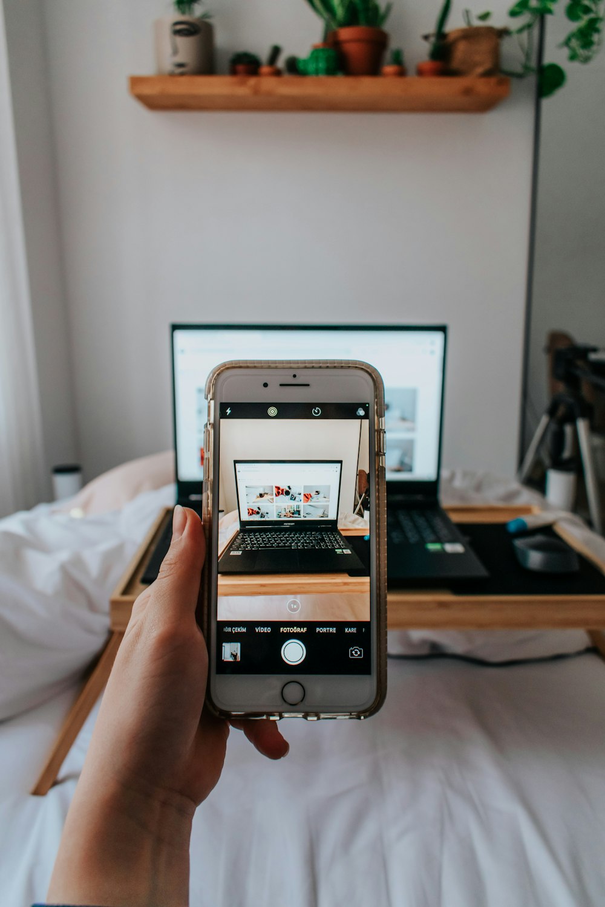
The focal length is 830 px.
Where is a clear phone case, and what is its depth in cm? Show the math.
Location: (377, 533)
Endpoints: (288, 359), (325, 716)
Span in the image = √((325 − 288)² + (716 − 359)²) = 359 px
Actual span ≈ 16.2 cm
Depth = focal length × actual span / span in the image = 830 × 16.2 / 359 = 37.5 cm
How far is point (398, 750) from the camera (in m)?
0.489
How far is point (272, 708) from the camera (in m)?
0.374
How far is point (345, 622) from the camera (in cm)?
38.4
